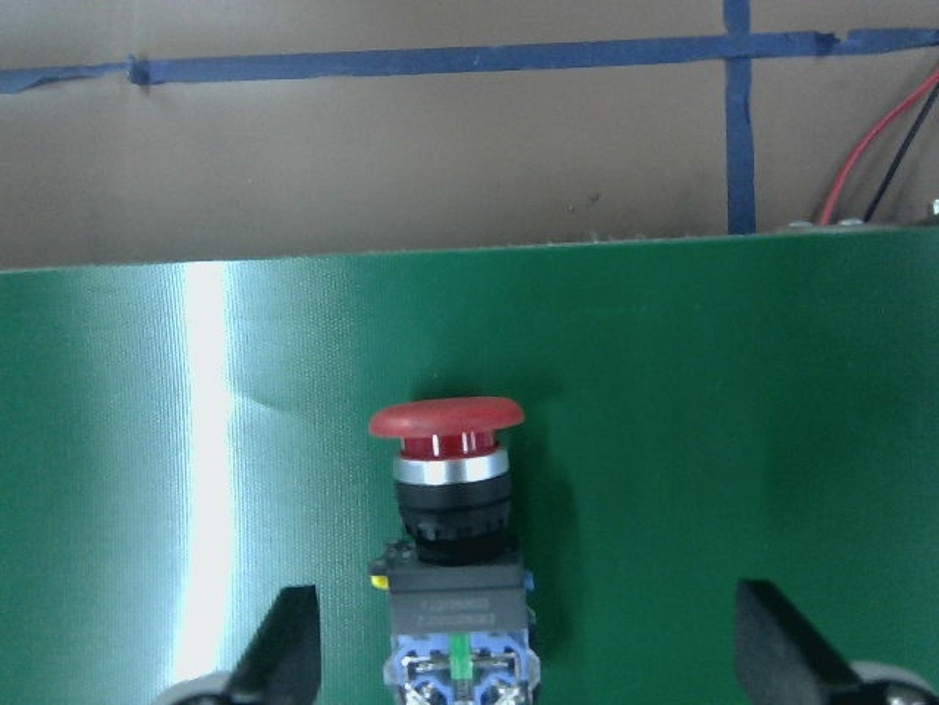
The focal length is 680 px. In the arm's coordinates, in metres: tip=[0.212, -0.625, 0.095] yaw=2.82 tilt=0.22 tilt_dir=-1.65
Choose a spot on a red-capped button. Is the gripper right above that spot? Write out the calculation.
Red-capped button: at (443, 507)
Where the gripper would land: (522, 587)
Offset right in the picture: about -0.019 m
Offset up in the picture: about 0.020 m
Picture right, in the arm's axes = (cos(yaw), sin(yaw)) = (cos(2.82), sin(2.82)) = (-0.949, 0.316)
Picture up, in the arm's axes = (-sin(yaw), cos(yaw)) = (-0.316, -0.949)
Move = offset right * picture right + offset up * picture up = -0.019 * (-0.949, 0.316) + 0.020 * (-0.316, -0.949) = (0.012, -0.025) m
Target = tip + move = (0.212, -0.625) + (0.012, -0.025) = (0.224, -0.650) m
Length of the move = sqrt(0.012^2 + (-0.025)^2) = 0.028 m
Lined up (within 0.02 m)? 0.028 >= 0.02, so no
